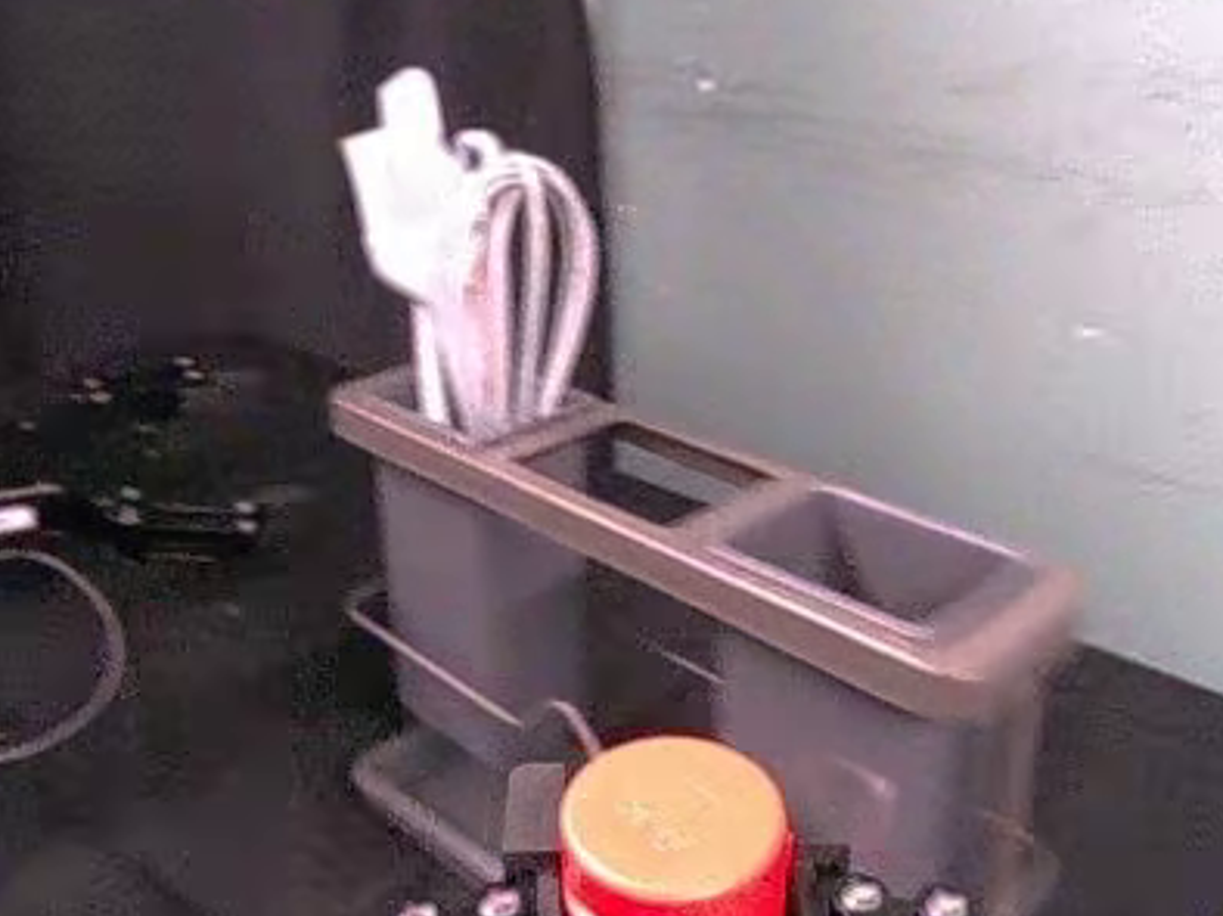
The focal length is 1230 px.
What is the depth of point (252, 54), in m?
0.917
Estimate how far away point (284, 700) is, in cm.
51.0
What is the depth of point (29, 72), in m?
0.835
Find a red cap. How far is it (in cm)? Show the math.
Pixel: (672, 821)
Edge pixels: (563, 881), (786, 881)
Size in the image = 786 - 563 = 223 px
Real size ≈ 2.4 cm
Distance = focal length · real size / size in the image = 1230 · 2.4 / 223 = 13.2 cm
